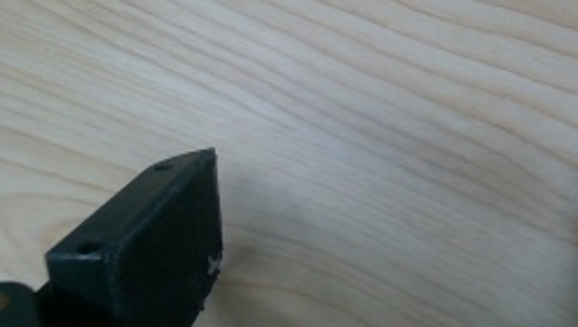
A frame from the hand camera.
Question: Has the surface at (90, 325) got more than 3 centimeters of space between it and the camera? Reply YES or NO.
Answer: YES

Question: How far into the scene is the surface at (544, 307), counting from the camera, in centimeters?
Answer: 9.5

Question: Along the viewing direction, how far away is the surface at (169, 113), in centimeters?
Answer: 13.1

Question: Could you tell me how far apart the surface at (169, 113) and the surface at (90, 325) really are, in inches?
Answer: 2.8

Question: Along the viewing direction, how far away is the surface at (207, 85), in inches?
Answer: 5.2

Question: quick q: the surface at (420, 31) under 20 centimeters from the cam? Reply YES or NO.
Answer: YES

